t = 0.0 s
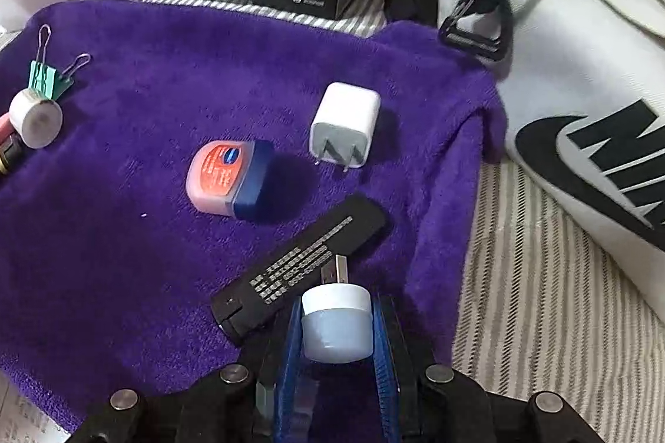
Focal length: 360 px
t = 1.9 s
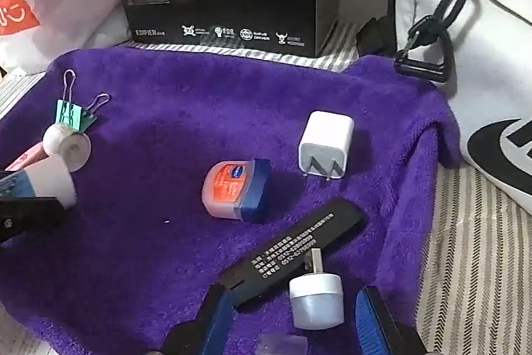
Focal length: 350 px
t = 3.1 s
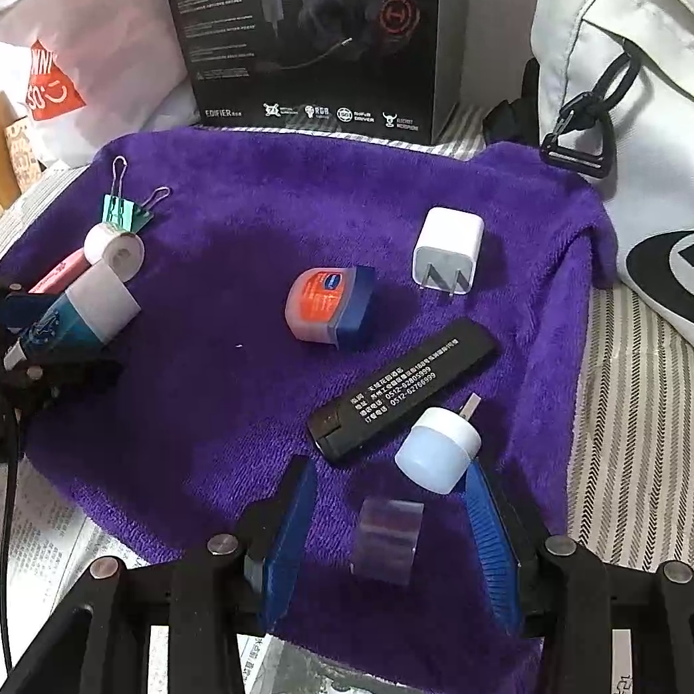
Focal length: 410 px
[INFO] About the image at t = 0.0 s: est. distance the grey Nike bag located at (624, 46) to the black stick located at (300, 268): 6.3 inches
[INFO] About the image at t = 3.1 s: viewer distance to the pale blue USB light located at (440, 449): 5.0 inches
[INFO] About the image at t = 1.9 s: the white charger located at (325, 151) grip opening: 1.1 inches
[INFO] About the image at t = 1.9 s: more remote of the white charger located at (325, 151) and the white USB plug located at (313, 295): the white charger
